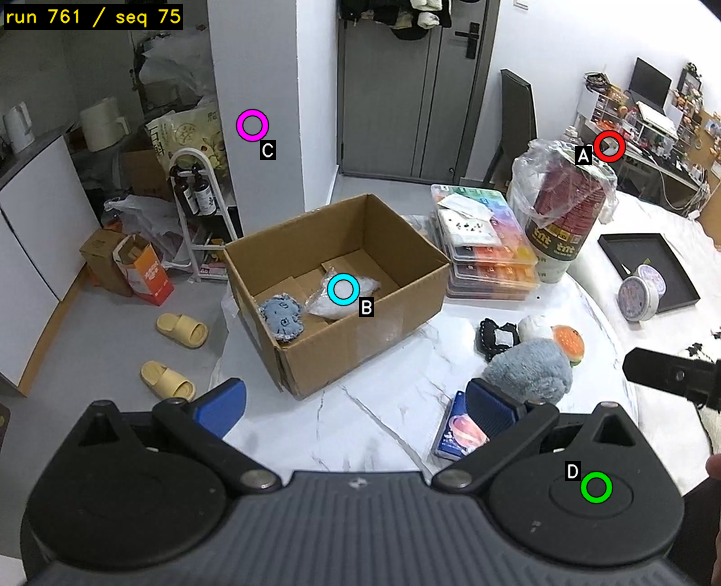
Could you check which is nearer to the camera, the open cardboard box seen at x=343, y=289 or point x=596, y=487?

point x=596, y=487

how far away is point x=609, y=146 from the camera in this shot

48 inches

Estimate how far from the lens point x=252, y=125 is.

34 inches

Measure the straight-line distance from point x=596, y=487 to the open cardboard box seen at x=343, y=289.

14 inches

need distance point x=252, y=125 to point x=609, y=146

65 inches

